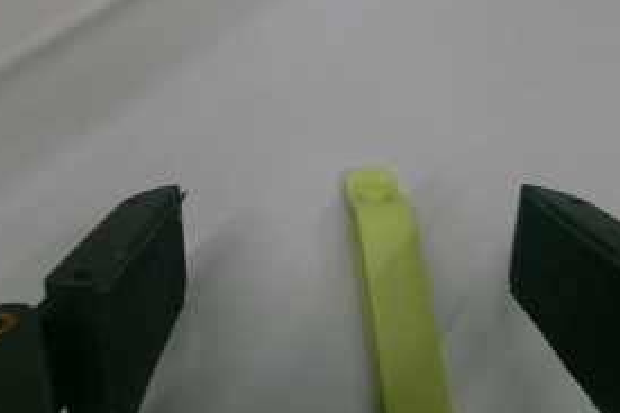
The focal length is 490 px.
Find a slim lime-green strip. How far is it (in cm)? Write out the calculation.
Pixel: (400, 324)
Edges: (365, 317), (432, 308)
Apparent size = √((432 - 365)² + (317 - 308)²) = 68 px
Real size ≈ 1.4 cm
Distance = focal length · real size / apparent size = 490 · 1.4 / 68 = 10.1 cm
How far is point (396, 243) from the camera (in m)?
0.110
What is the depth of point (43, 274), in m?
0.112
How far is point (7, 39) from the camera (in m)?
0.143
